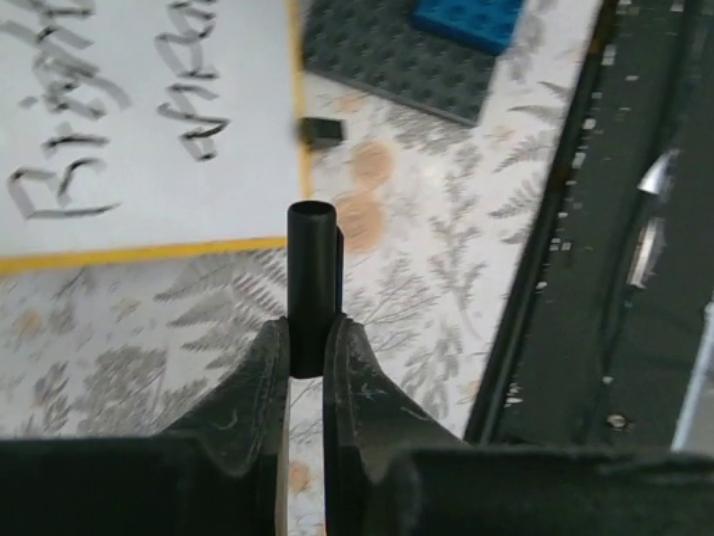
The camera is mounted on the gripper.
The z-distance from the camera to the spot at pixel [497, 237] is 41.2 centimeters.
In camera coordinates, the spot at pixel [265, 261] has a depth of 39.8 centimeters.
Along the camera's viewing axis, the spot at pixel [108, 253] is 26.1 centimeters out.
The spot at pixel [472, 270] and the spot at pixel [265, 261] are 13.9 centimeters apart.
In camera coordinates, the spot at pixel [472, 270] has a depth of 41.2 centimeters.
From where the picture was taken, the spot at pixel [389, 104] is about 40.2 centimeters away.
